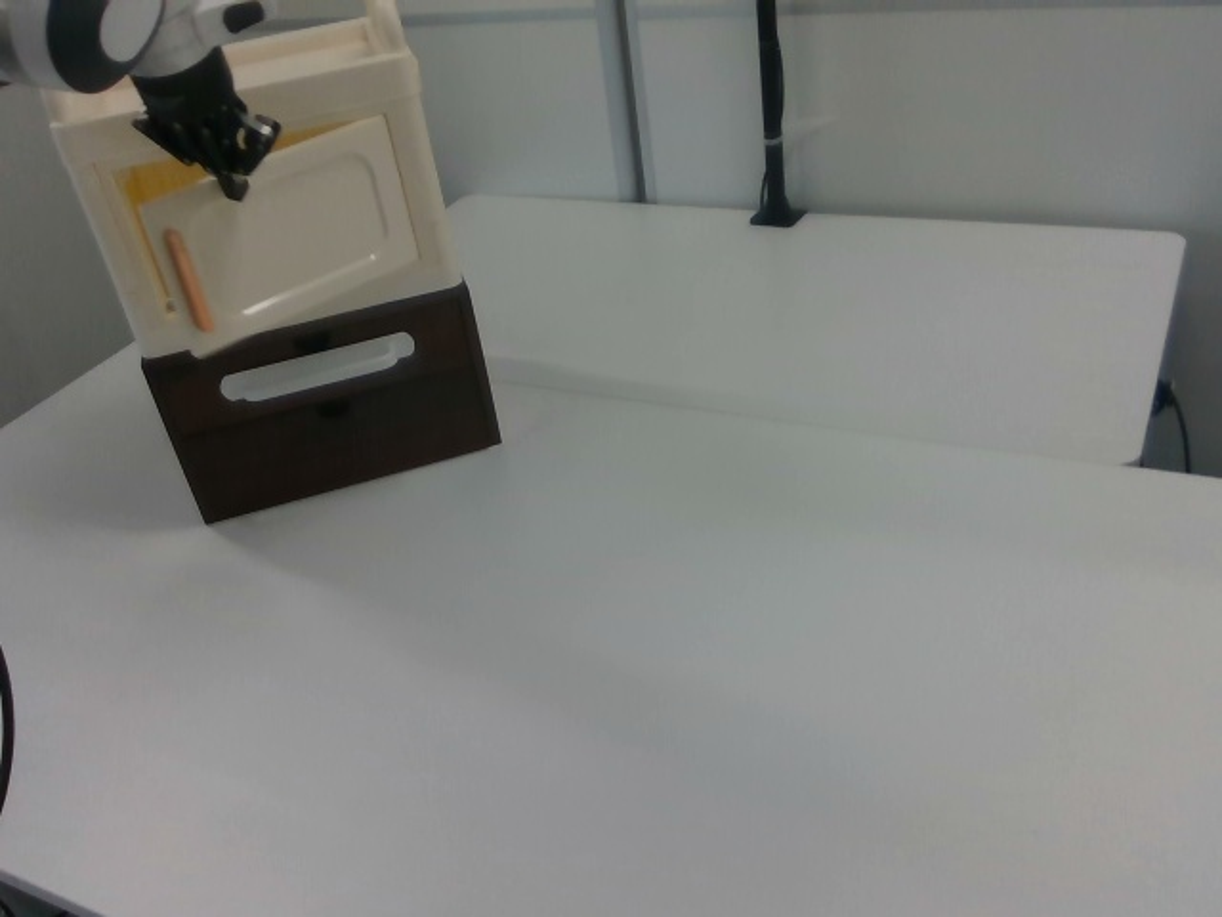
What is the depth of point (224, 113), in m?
0.95
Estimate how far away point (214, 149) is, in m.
0.98
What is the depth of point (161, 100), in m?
0.91
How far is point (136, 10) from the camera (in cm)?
77.3
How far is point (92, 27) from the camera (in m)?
0.74
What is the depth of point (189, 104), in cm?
91.6
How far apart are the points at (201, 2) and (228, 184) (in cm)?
20.0
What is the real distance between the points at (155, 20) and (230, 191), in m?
0.26
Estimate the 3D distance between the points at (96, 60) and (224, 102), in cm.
18.4
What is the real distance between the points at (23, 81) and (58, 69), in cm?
4.3
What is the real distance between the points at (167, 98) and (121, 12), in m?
0.15
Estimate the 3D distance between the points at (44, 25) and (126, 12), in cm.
5.6
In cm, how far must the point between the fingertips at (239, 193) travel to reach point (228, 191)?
1.8
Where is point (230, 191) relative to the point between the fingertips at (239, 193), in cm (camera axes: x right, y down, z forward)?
-0.3, 0.3, -1.9
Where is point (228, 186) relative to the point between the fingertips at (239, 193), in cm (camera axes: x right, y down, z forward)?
-0.2, -0.1, -2.6
